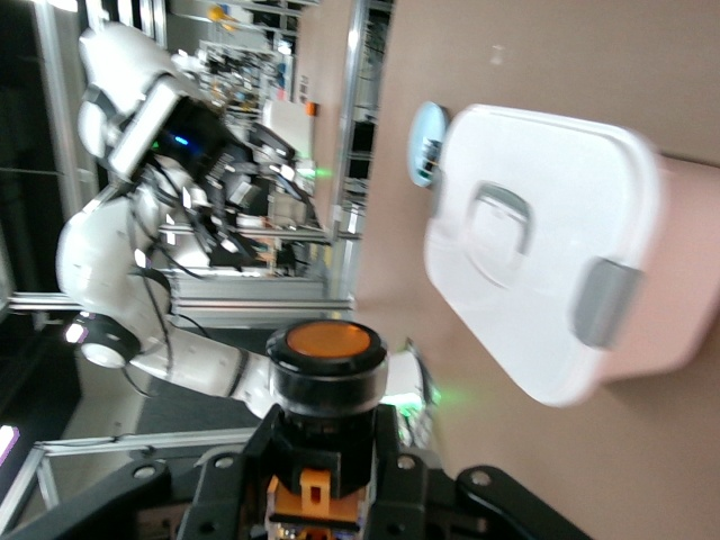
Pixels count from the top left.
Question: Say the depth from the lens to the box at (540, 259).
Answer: ~373 mm.

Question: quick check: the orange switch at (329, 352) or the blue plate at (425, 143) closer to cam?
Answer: The orange switch.

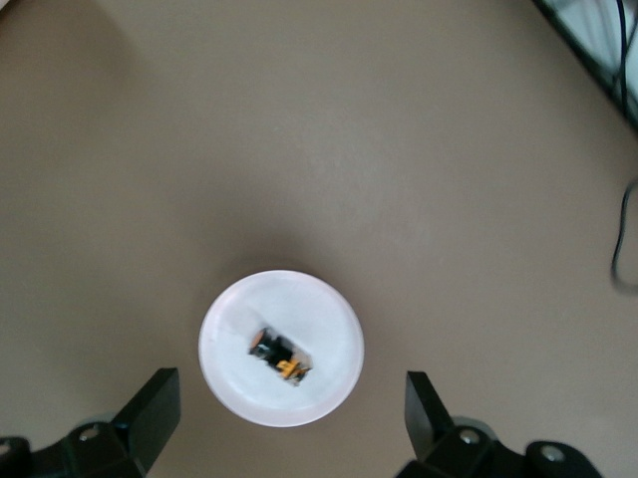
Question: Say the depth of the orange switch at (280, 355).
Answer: ~421 mm.

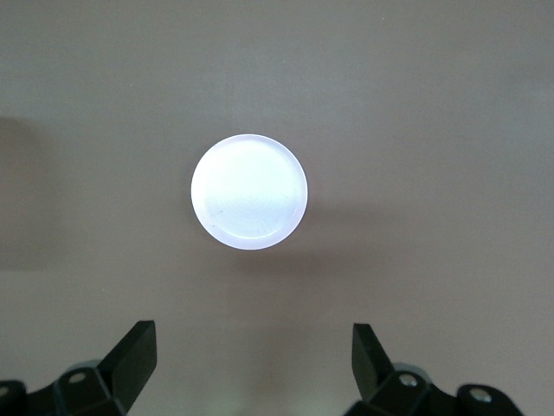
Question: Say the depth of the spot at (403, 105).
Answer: ~522 mm.

